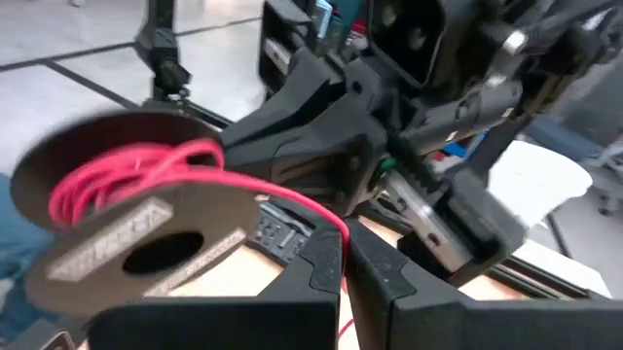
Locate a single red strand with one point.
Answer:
(328,214)

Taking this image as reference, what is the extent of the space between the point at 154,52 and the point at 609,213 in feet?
11.937

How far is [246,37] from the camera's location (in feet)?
10.958

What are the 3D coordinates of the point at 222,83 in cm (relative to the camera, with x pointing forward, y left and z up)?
(243.4, 70.0, 72.6)

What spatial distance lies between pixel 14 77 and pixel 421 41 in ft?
8.137

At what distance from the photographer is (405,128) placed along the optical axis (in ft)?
0.488

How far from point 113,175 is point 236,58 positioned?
119.44 inches

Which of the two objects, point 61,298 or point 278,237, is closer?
point 61,298

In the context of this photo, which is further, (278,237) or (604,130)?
(604,130)

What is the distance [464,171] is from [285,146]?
0.072 m

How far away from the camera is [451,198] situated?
12.5 centimetres

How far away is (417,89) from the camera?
0.142 m

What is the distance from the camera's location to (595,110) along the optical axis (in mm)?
2258

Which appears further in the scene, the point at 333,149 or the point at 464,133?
the point at 464,133

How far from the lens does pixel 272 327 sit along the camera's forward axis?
35 mm

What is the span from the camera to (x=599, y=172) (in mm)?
3014

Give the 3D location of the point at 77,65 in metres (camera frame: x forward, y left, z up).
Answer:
(2.076, 1.565, 0.740)

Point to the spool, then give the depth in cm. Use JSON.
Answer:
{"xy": [137, 224], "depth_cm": 8.7}

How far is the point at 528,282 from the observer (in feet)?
1.913
